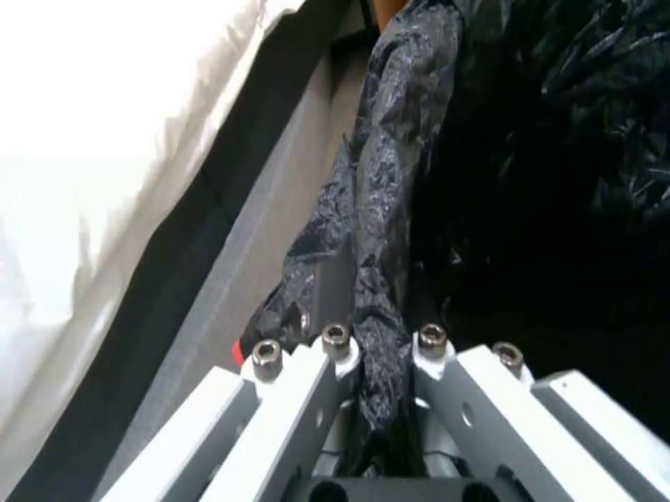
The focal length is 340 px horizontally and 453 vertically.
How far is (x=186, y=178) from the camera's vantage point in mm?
389

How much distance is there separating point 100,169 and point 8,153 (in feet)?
0.20

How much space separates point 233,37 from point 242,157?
130mm

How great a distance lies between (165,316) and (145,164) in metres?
0.14

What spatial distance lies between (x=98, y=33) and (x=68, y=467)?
29.7 cm

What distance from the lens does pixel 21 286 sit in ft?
0.79

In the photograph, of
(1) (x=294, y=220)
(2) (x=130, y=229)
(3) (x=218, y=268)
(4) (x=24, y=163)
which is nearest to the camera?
(4) (x=24, y=163)

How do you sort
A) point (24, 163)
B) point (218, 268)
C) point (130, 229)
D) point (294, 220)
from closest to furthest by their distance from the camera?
point (24, 163), point (130, 229), point (218, 268), point (294, 220)

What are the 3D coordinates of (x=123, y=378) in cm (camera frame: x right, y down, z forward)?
(-22.2, 9.8, 35.2)

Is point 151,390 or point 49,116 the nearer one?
point 49,116

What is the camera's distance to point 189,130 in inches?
14.91

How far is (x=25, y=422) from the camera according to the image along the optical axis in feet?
0.81

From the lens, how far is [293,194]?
0.63 meters

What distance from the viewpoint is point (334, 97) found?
1.08 m

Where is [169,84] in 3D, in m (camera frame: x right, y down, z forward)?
(-0.176, -0.135, 0.357)

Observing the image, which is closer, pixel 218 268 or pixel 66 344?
pixel 66 344

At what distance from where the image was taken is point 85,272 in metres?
0.28

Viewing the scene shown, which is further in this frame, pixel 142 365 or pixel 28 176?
pixel 142 365

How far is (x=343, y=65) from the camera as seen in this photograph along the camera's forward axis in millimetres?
1148

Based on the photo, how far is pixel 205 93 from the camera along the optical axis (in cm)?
40.2

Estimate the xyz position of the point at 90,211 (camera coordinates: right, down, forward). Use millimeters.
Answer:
(-207, -27, 283)

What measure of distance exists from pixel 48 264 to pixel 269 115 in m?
0.40

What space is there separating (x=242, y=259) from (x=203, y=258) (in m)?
0.06
